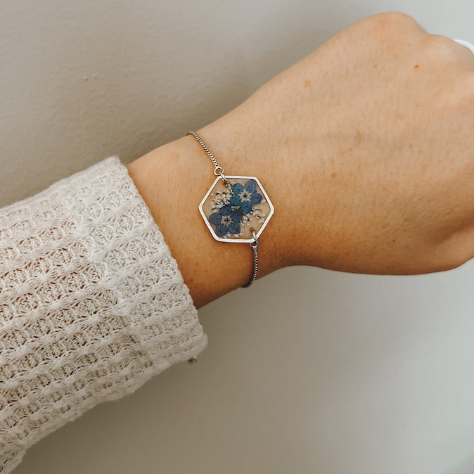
What does the silver chain bracelet at 235,209 measure lengthwise? In millimetres, please. Digits only.

55

